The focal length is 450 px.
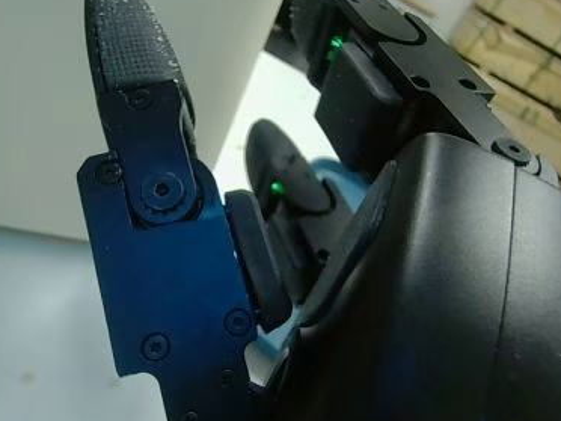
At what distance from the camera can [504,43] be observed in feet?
10.400

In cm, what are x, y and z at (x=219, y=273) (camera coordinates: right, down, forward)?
(-1.0, 1.1, 7.4)

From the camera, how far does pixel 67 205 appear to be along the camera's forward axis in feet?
0.688

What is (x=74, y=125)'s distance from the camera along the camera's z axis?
0.617 ft

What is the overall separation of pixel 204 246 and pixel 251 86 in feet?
1.545

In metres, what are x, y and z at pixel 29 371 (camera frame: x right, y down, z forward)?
(-0.097, 0.062, 0.170)

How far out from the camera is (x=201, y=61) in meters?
0.187

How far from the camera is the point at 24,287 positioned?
0.197 m

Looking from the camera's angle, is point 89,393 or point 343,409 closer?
point 343,409

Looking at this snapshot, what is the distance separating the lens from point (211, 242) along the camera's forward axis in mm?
75

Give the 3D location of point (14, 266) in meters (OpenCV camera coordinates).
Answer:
(-0.121, 0.025, 0.203)

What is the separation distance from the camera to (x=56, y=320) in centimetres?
19.1

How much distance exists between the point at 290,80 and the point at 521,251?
568 mm

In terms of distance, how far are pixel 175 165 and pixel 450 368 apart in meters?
0.052

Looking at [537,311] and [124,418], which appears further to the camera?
[124,418]

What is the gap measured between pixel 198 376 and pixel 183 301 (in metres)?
0.012

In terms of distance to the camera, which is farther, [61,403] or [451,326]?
[61,403]

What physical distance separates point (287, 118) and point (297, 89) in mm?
107

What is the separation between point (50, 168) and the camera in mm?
196

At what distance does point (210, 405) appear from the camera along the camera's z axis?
2.77 inches
